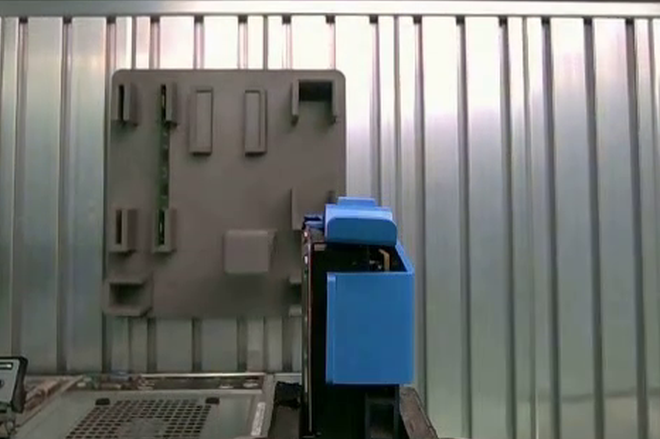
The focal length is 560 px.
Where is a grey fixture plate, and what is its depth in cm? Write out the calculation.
Location: (228, 193)
Edge pixels: (225, 70), (225, 316)
Size in the image = 316 - 70 = 246 px
Actual size: about 21.6 cm
Depth = focal length * actual size / size in the image = 560 * 21.6 / 246 = 49.2 cm
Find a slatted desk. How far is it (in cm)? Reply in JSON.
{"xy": [568, 180], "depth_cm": 50.8}
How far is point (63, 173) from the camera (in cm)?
49.5
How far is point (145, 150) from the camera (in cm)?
49.0
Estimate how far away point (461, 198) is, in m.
0.51
